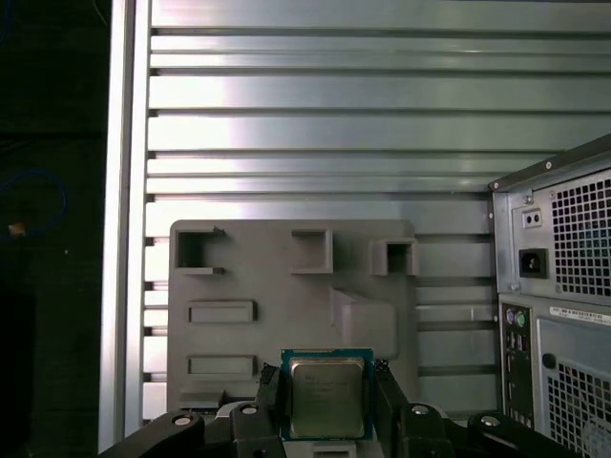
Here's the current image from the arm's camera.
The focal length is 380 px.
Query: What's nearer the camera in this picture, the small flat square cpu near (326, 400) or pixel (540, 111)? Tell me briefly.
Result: the small flat square cpu near (326, 400)
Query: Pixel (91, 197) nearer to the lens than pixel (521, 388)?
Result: no
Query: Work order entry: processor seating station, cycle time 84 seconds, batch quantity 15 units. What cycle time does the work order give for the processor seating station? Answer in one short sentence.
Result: The cycle time is 84 seconds.
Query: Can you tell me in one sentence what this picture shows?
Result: A gripper holds a computer processor above a grey plastic fixture on a ridged metal surface, with part of a computer case at the right.
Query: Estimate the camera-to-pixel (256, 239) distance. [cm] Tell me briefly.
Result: Its depth is about 33.6 cm.
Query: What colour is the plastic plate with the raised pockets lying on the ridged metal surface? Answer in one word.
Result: Grey
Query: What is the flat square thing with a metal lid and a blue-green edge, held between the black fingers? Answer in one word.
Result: Processor
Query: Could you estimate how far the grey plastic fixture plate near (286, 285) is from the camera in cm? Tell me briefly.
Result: Depth: 33.3 cm.
